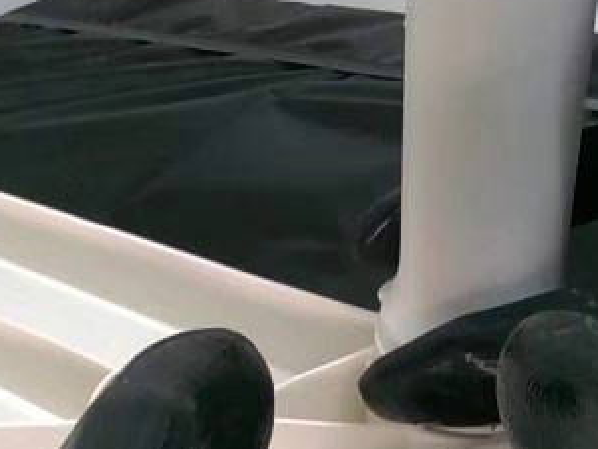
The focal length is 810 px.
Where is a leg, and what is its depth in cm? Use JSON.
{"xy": [493, 66], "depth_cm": 13.8}
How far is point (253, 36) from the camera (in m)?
0.469
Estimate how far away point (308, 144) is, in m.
0.343
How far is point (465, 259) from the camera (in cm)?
15.8
